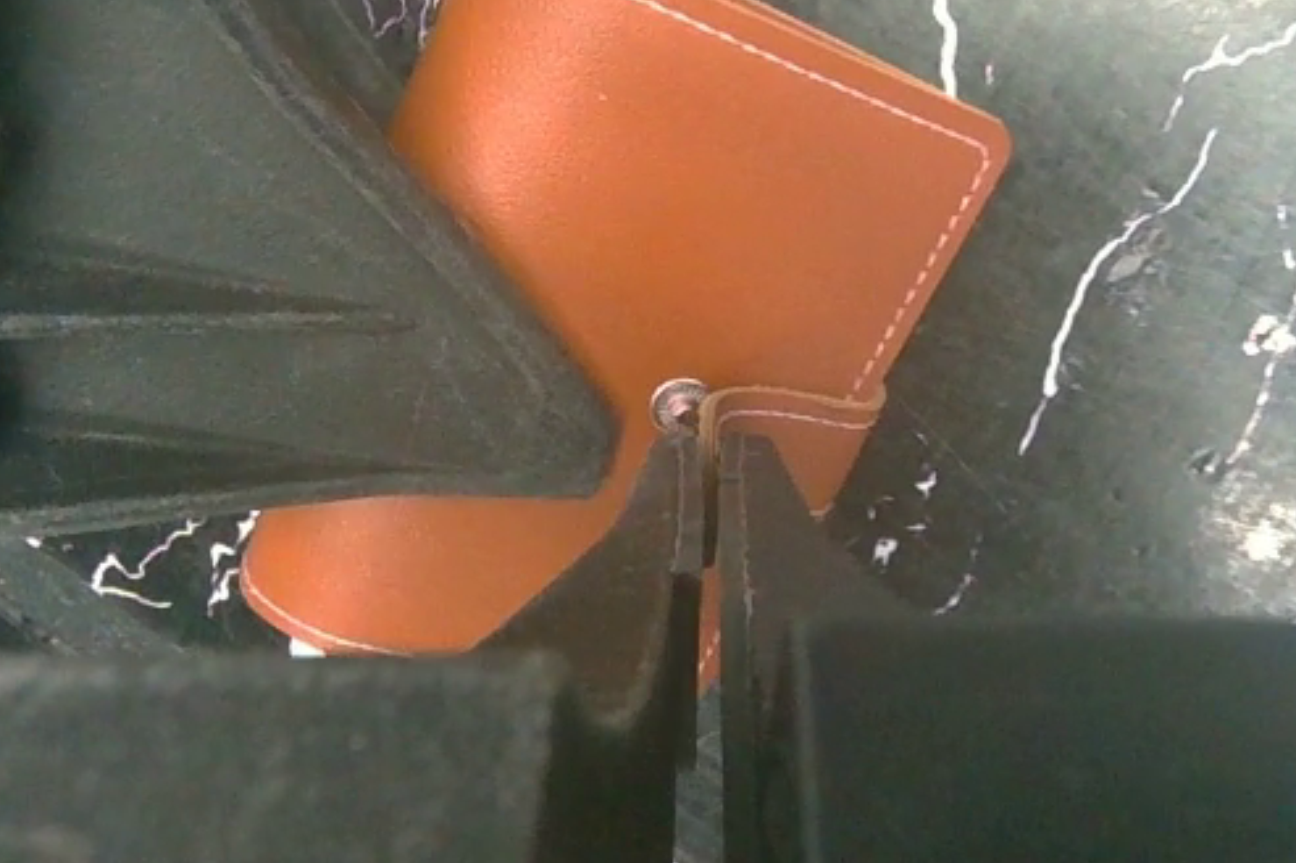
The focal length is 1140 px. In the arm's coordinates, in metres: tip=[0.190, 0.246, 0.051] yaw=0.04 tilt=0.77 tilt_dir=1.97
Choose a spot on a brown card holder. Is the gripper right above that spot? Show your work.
Brown card holder: pixel (718, 182)
Going straight down, the gripper lands at: (757, 384)
Gap right in the image: about 0.007 m, ignoring height (the point only appears left of the landing spot because of the viewpoint)
Gap up in the image: about 0.035 m
Image right, in the arm's axes = (cos(yaw), sin(yaw)) = (cos(0.04), sin(0.04)) = (0.999, 0.040)
Image up, in the arm's axes = (-sin(yaw), cos(yaw)) = (-0.040, 0.999)
Move = gap right * image right + gap up * image up = 0.007 * (0.999, 0.040) + 0.035 * (-0.040, 0.999) = (0.006, 0.035) m
Goal = tip + move = (0.190, 0.246) + (0.006, 0.035) = (0.196, 0.281) m
Length of the move = sqrt(0.006^2 + 0.035^2) = 0.036 m
Lined up (within 0.02 m)? 0.036 >= 0.02, so no
